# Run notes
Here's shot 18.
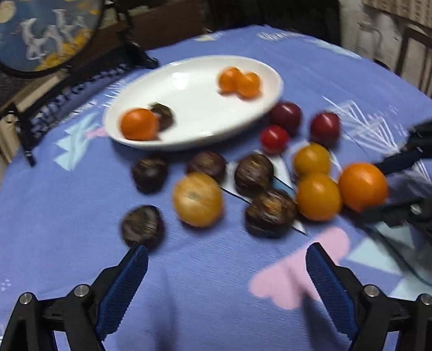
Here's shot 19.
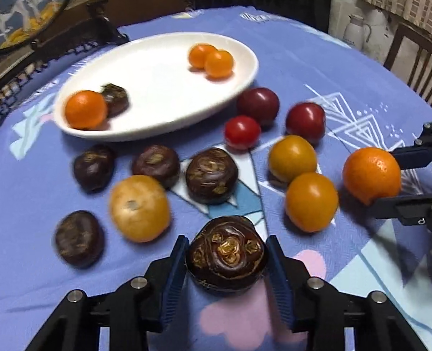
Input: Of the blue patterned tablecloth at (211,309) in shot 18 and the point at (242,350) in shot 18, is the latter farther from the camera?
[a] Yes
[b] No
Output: [b]
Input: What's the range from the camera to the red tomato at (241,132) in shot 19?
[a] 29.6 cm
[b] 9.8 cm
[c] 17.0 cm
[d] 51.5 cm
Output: [c]
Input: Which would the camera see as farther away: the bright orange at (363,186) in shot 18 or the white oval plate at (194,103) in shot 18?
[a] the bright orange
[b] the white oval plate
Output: [b]
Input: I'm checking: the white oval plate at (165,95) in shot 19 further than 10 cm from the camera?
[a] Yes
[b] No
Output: [a]
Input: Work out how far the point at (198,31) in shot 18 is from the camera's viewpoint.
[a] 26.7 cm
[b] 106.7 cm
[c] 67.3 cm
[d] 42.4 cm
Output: [b]
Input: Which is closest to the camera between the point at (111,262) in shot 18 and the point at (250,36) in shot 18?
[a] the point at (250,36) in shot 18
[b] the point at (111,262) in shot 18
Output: [b]
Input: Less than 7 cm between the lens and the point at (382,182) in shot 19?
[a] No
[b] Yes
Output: [a]
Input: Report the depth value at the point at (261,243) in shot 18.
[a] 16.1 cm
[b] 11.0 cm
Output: [a]
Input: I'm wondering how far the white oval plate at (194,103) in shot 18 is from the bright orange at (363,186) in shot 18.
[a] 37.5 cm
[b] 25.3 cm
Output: [b]
